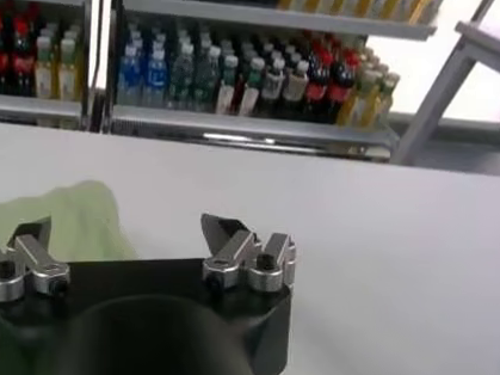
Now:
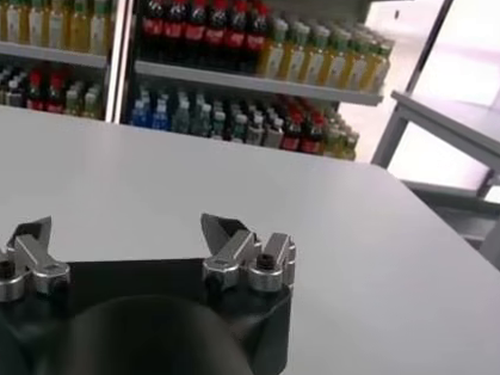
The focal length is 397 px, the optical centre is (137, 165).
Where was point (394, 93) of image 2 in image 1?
[459, 26]
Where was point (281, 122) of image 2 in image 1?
[306, 66]
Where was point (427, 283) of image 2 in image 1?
out of view
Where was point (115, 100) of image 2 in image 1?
[100, 50]
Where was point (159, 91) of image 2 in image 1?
[153, 29]
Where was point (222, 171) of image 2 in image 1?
[315, 236]
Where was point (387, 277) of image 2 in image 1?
out of view
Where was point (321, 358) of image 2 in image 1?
out of view
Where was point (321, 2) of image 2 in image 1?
out of view
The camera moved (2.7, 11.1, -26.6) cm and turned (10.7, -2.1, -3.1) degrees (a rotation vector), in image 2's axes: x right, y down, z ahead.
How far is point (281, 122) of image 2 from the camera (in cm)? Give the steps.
In image 1: (306, 66)
Lens distortion: small
Corrected for the turn = (306, 66) rotated by (-10.7, 2.1, 3.1) degrees = (322, 151)
Disparity in x = 322 - 281 = 41 px
Pixels from centre = 322 - 137 = 185 px
Depth = (focal length · move right - pixels from centre · move ahead) / disparity = (397 · 2.7 - 185 · (-26.6)) / 41 = (1071.9 - (-4921)) / 41 = 5992.9 / 41 = 146.2 cm
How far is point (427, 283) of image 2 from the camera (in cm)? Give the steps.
In image 1: out of view, so can't triangulate
Depth by eye ≈ 40.0 cm
